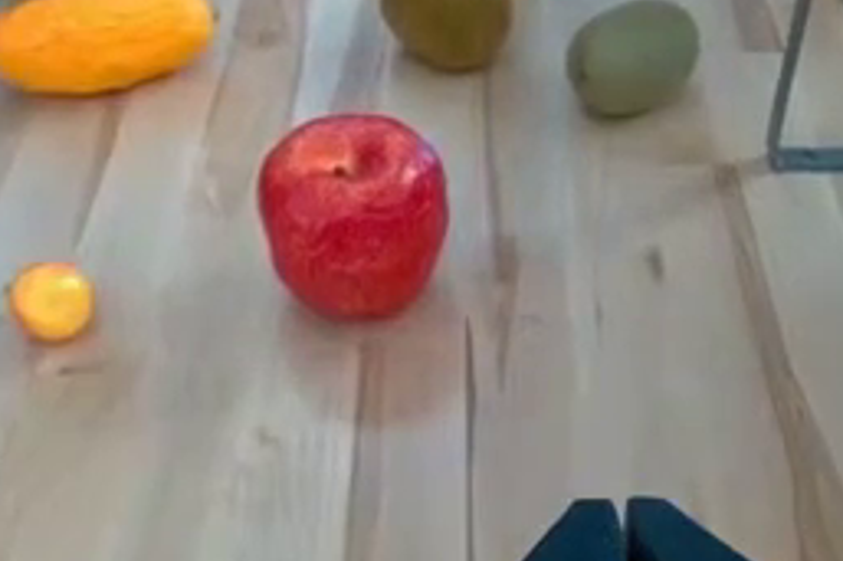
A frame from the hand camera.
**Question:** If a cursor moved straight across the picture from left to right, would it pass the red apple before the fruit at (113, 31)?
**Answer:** No

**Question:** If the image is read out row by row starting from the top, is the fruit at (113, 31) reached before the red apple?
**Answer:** Yes

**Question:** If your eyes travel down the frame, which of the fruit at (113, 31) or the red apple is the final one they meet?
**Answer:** The red apple

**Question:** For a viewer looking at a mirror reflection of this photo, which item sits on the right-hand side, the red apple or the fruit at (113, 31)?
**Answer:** The fruit

